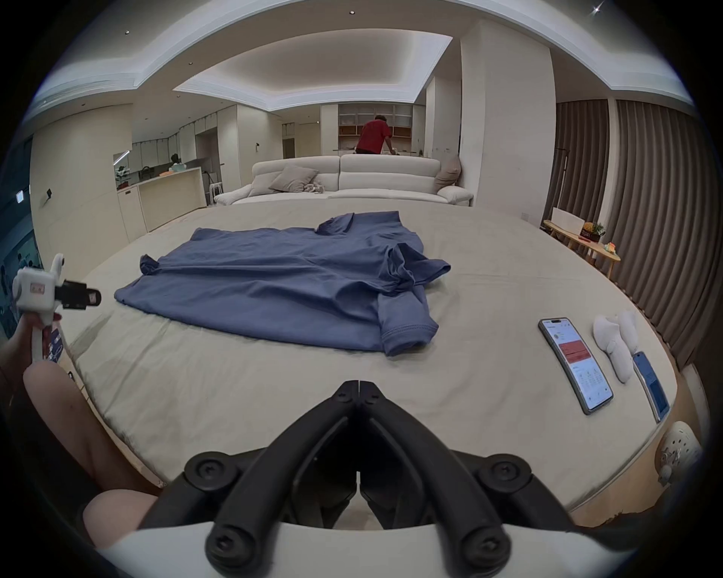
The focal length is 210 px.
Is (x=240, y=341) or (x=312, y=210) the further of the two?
(x=312, y=210)

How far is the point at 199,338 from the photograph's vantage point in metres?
0.220

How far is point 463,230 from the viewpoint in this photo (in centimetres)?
57.3

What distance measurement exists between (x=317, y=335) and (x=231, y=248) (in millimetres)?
368

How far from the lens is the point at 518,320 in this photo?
0.842 feet

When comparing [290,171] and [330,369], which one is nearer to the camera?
[330,369]

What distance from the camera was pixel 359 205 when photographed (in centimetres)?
82.8

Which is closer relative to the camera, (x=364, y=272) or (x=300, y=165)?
(x=364, y=272)

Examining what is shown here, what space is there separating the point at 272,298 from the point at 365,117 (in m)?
5.999

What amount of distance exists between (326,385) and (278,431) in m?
0.063

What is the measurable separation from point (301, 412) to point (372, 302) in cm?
16.2

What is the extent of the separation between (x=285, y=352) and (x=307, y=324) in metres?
0.046

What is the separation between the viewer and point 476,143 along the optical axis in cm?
141.1

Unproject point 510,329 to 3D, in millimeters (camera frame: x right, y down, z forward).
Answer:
(204, 55, 244)

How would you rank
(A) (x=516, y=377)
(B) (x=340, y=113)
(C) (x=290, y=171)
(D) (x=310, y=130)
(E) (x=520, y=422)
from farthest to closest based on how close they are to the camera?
(D) (x=310, y=130) > (B) (x=340, y=113) > (C) (x=290, y=171) > (A) (x=516, y=377) > (E) (x=520, y=422)

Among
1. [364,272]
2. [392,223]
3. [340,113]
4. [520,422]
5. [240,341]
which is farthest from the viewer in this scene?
[340,113]

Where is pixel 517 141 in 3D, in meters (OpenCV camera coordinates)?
(1.339, -1.273, 1.215)

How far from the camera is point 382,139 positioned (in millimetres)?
2732

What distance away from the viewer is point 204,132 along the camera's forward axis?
128.08 inches

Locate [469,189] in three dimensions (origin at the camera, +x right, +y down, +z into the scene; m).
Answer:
(1.002, -0.930, 1.685)

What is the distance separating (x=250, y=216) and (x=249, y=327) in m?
0.655

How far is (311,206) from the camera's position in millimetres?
822

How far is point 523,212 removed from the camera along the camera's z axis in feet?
5.100
